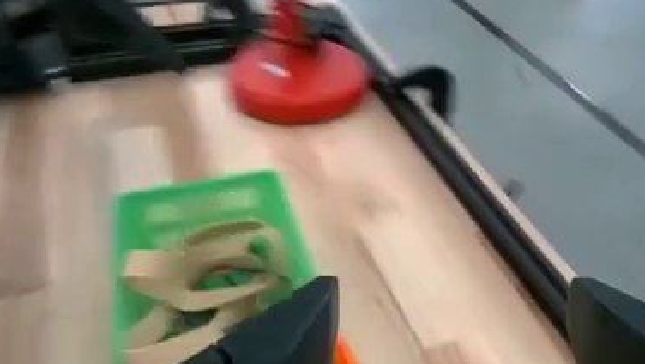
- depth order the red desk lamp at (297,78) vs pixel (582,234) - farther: pixel (582,234)
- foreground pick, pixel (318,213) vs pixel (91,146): pixel (318,213)
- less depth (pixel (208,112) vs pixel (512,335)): pixel (512,335)
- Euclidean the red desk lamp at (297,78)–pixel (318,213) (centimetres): 18
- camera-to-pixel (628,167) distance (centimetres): 191
